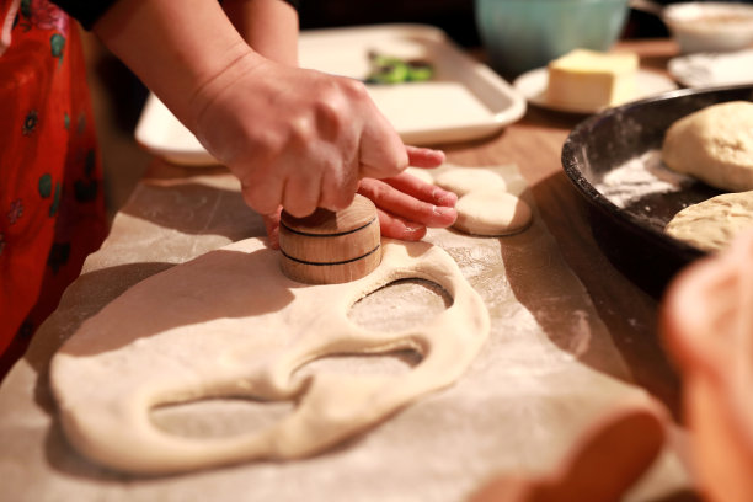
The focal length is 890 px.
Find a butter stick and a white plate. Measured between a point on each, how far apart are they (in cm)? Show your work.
Butter stick: at (592, 79), depth ≈ 88.1 cm
White plate: at (405, 106), depth ≈ 93.2 cm
Difference in the image plane ≈ 18.4 cm
Depth difference = 93.2 - 88.1 = 5.1 cm
Total distance = sqrt(difference in the image plane^2 + depth difference^2) = sqrt(18.4^2 + 5.1^2) = 19.1 cm
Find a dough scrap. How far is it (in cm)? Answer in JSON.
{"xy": [250, 357], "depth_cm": 54.5}
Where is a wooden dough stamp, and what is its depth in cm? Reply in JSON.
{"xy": [331, 244], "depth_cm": 59.3}
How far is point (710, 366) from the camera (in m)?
0.393
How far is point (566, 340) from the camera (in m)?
0.558
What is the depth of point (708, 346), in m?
0.395
